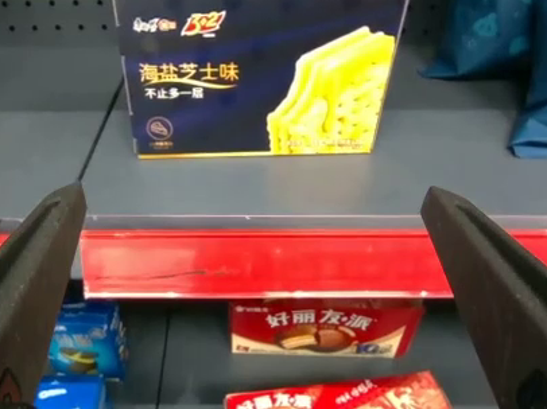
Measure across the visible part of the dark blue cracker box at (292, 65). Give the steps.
Physical span ≈ 16.5 cm
Opposite edges: (124, 69), (391, 64)
Apparent span = sqrt((391 - 124)^2 + (69 - 64)^2) = 267 px
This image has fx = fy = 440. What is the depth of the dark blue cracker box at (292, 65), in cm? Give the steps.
Distance = focal length * physical span / apparent span = 440 * 16.5 / 267 = 27.2 cm
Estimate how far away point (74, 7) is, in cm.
47.6
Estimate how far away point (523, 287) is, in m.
0.087
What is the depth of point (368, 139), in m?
0.305
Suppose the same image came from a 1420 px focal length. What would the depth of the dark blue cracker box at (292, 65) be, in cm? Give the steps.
Distance = focal length * physical span / apparent span = 1420 * 16.5 / 267 = 87.8 cm
